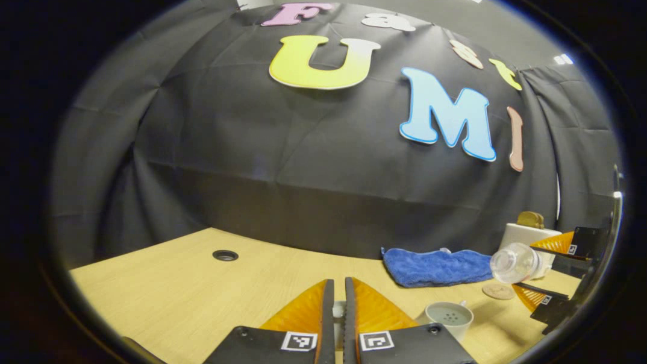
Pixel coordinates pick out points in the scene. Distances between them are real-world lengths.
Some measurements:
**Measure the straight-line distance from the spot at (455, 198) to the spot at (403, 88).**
Approximately 16.7 in.

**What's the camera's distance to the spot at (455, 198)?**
Approximately 19.2 in.

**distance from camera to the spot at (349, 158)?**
Approximately 19.5 in.

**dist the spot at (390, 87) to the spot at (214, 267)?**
Approximately 27.6 in.

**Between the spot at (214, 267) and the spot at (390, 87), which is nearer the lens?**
The spot at (214, 267).

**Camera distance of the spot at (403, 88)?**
Approximately 20.0 in.

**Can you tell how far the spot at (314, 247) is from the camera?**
Approximately 20.1 in.

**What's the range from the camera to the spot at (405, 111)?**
Approximately 19.8 in.

